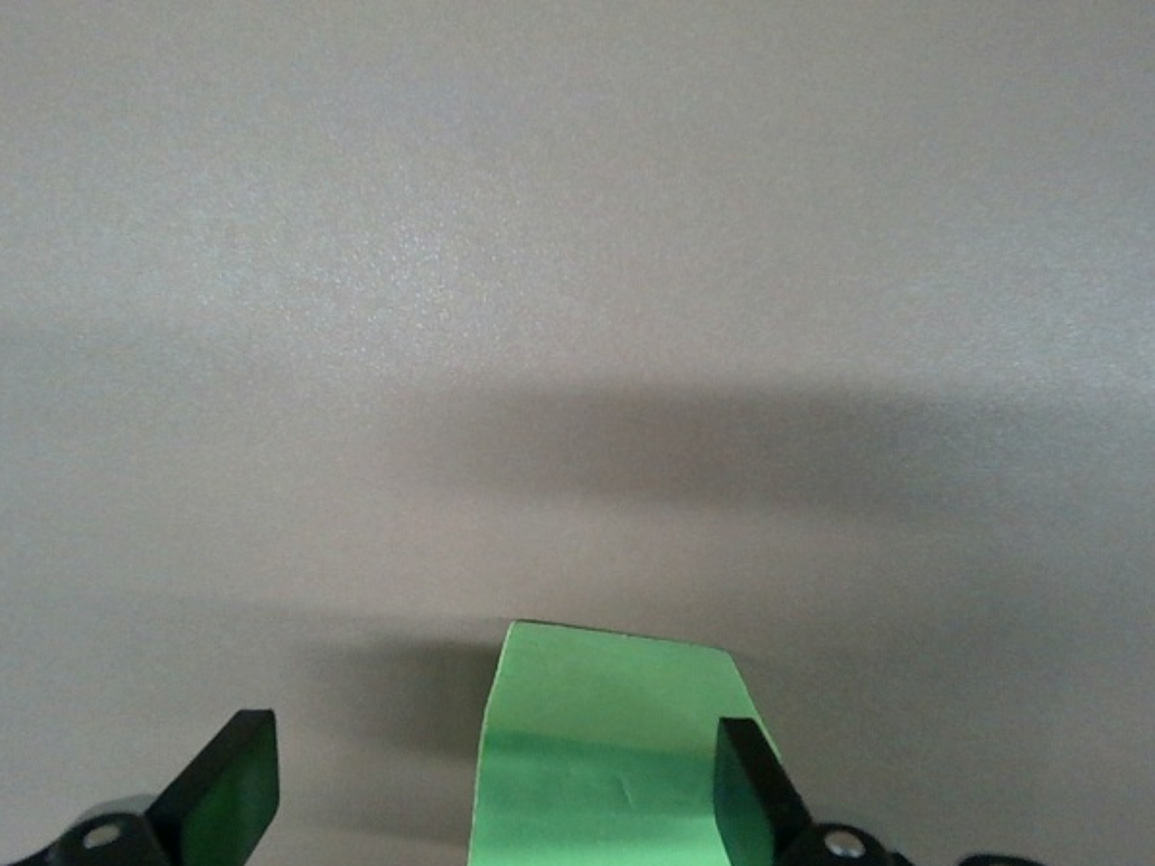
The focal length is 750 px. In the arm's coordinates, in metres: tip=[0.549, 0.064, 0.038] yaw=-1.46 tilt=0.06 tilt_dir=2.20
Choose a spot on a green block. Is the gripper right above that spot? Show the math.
Green block: pixel (596, 772)
Spot straight below the gripper: (497, 753)
Offset right in the image: about 0.022 m
Offset up in the image: about 0.004 m
Image right, in the arm's axes = (cos(yaw), sin(yaw)) = (cos(-1.46), sin(-1.46)) = (0.111, -0.994)
Image up, in the arm's axes = (-sin(yaw), cos(yaw)) = (0.994, 0.111)
Move = offset right * image right + offset up * image up = 0.022 * (0.111, -0.994) + 0.004 * (0.994, 0.111) = (0.006, -0.021) m
Target = tip + move = (0.549, 0.064) + (0.006, -0.021) = (0.555, 0.043) m
Distance to move = sqrt(0.006^2 + (-0.021)^2) = 0.022 m
Lined up (within 0.02 m)? 0.022 >= 0.02, so no
